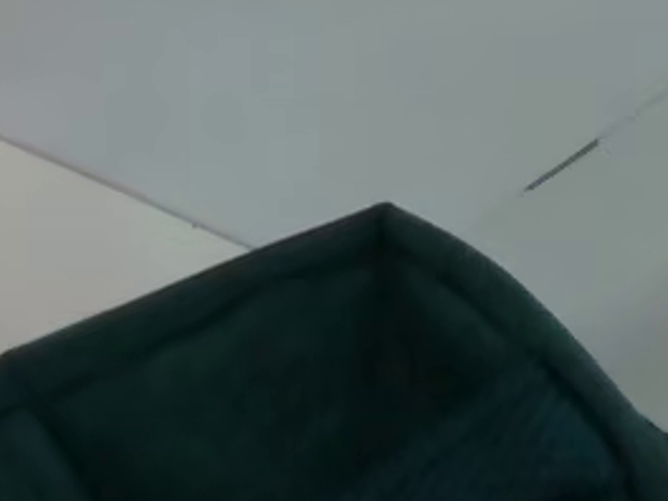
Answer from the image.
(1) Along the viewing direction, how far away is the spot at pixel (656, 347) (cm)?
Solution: 108.2 cm, roughly.
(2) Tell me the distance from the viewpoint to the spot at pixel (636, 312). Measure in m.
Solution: Maybe 1.003 m.
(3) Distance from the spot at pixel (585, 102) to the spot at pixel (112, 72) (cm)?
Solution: Looks like 25.9 cm.
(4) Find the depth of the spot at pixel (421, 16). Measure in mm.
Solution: Roughly 607 mm from the viewpoint.
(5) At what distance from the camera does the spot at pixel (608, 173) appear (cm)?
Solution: Close to 80.5 cm.
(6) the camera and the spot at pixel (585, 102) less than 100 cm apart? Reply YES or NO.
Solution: YES
